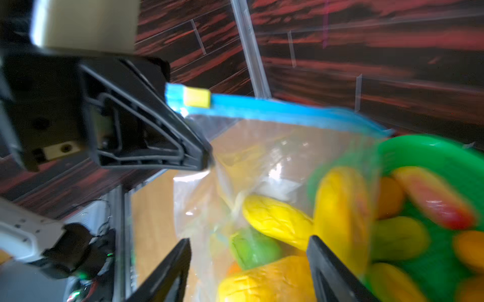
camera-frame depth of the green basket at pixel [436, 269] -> Relative to the camera, the green basket sits at a depth of 0.256m.
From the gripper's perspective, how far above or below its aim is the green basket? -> According to the wrist camera, the green basket sits relative to the claw's center line at 0.179m down.
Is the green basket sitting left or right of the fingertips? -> In this image, the green basket sits on the gripper's right.
